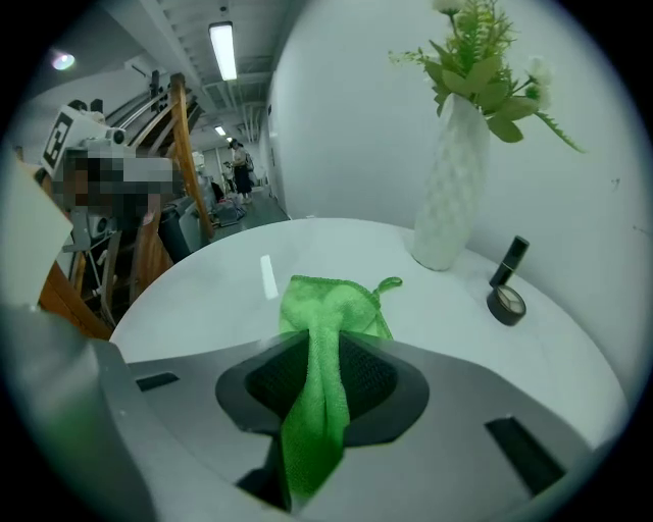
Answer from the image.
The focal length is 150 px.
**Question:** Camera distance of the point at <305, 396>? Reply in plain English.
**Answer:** Its depth is about 8.5 cm.

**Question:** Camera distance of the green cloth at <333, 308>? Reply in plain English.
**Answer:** Its depth is about 11.0 cm.

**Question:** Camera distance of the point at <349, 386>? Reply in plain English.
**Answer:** Its depth is about 8.1 cm.

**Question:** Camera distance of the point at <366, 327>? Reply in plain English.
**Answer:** Its depth is about 11.4 cm.

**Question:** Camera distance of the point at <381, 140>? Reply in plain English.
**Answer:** Its depth is about 38.4 cm.

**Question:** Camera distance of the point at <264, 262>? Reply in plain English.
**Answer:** Its depth is about 21.5 cm.

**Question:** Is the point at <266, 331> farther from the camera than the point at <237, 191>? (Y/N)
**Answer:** N

